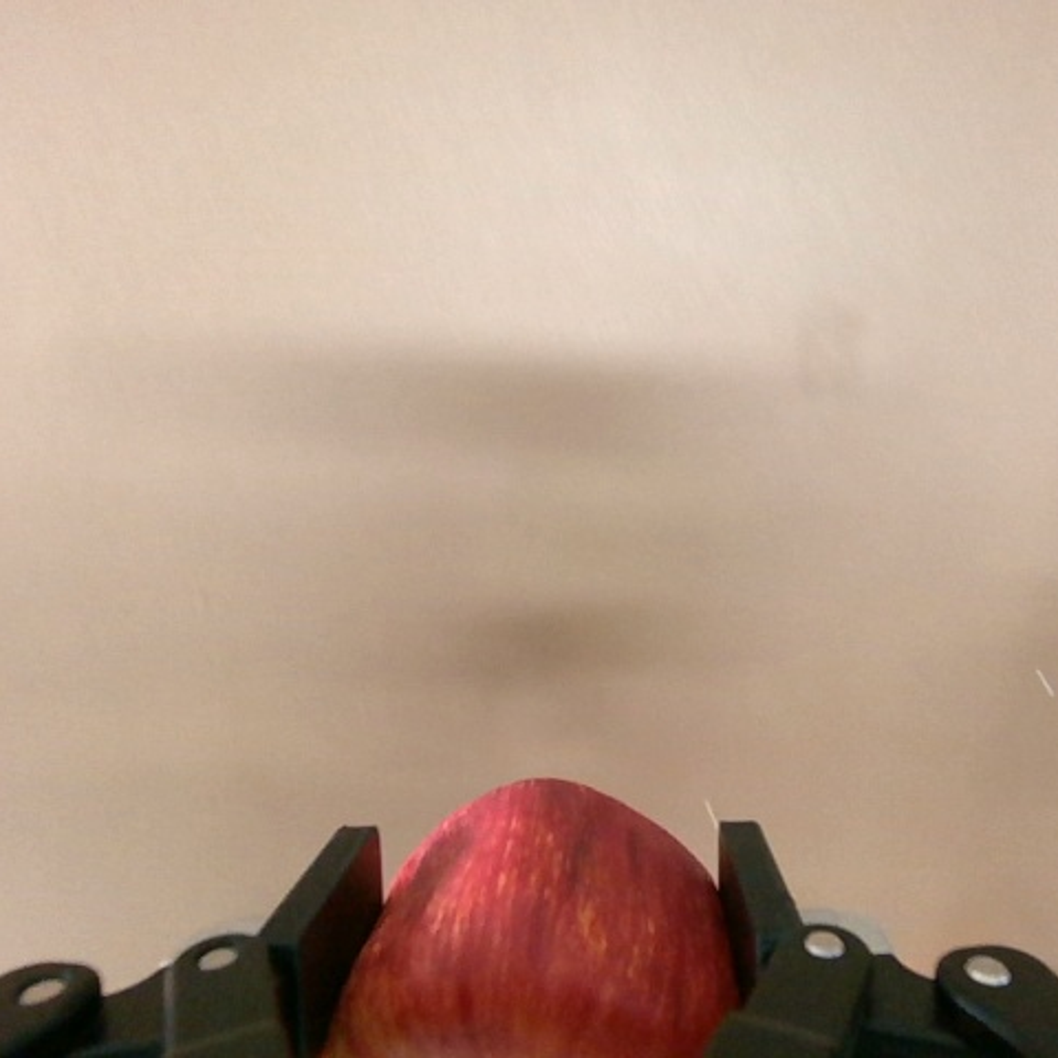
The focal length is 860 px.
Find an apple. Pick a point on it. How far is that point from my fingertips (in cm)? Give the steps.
Where the fingertips would meet: pixel (550, 861), depth ~ 16.4 cm
Apple: pixel (549, 926), depth ~ 11.4 cm
Forward = object depth - fingertip depth = 11.4 - 16.4 = -5.0 cm
Right of the fingertips ~ 0.3 cm
Down from the fingertips ~ -1.0 cm
Distance = sqrt(forward**2 + right**2 + down**2) = sqrt((-5.0)**2 + 0.3**2 + (-1.0)**2) = 5.1 cm
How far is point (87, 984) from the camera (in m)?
0.106
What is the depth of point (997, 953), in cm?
10.5
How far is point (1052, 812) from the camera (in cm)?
35.7
